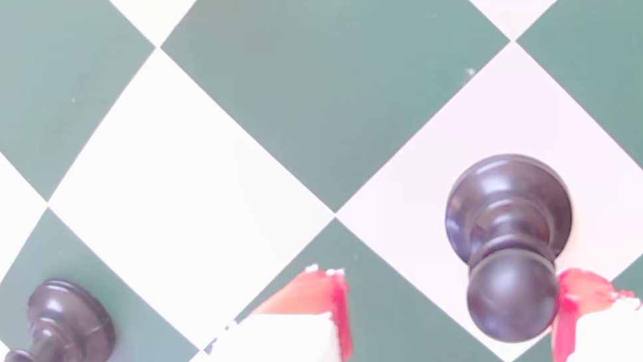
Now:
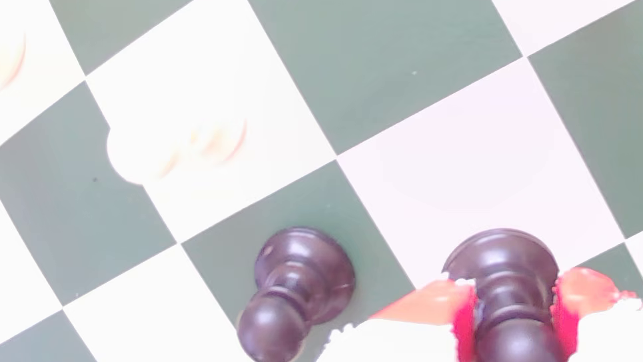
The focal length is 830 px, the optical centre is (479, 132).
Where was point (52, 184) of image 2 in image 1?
out of view
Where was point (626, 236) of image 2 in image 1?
[337, 209]
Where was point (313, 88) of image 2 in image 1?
[9, 145]
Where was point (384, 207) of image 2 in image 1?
[103, 241]
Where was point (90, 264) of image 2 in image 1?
out of view
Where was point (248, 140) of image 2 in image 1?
out of view
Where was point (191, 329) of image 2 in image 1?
out of view
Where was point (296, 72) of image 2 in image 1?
out of view
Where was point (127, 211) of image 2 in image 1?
out of view
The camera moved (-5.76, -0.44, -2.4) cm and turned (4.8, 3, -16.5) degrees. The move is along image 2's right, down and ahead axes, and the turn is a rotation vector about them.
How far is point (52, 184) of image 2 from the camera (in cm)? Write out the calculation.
In image 1: out of view, so can't triangulate
Estimated depth ~ 14.7 cm
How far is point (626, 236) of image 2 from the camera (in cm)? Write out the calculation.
In image 1: (337, 209)
Lens distortion: small
Without the rotation = (337, 209) rotated by (-4.8, -3, 16.5) degrees = (264, 229)
Parallax in x = 264 - 626 = -362 px
Pixels from centre = 264 - 479 = -215 px
Depth = (focal length * move right - pixels from centre * move ahead) / parallax = (830 * (-5.76) - (-215) * (-2.4)) / (-362) = (-4780.8 - 516) / (-362) = -5296.8 / (-362) = 14.6 cm
